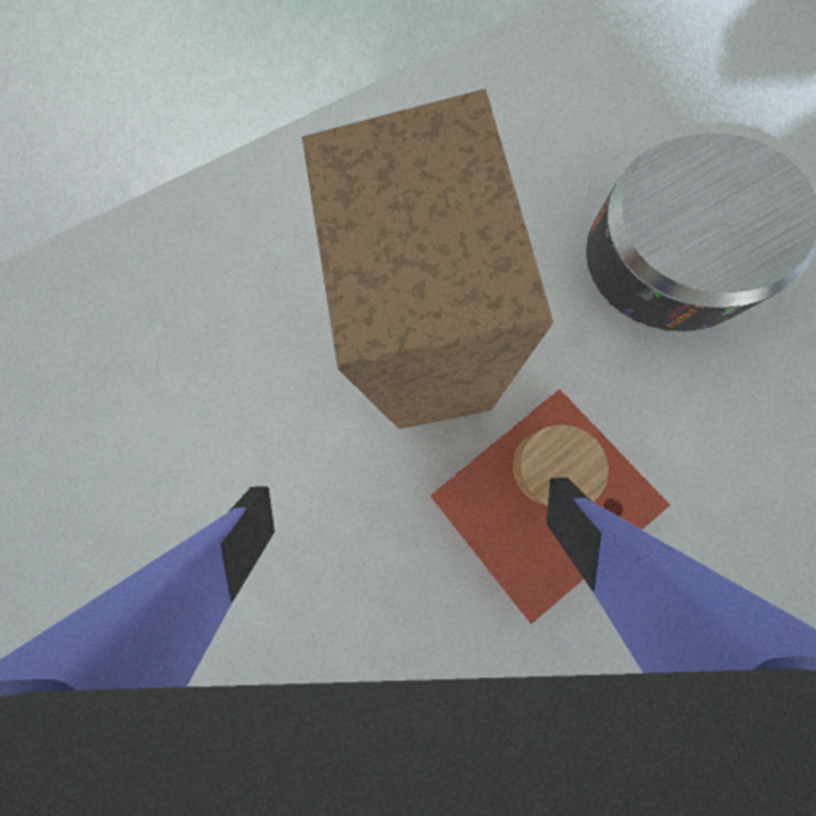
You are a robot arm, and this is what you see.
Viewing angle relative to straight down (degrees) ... 12
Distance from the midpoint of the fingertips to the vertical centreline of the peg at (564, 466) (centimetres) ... 6
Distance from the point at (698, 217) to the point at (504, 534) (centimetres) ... 16
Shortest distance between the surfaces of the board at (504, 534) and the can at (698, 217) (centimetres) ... 5
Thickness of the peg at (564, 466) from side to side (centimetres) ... 3
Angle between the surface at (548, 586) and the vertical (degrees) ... 90
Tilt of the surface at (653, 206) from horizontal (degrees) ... 0
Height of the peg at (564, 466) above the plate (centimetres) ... 2
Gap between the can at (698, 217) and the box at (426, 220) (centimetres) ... 6
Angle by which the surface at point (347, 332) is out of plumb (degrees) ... 90
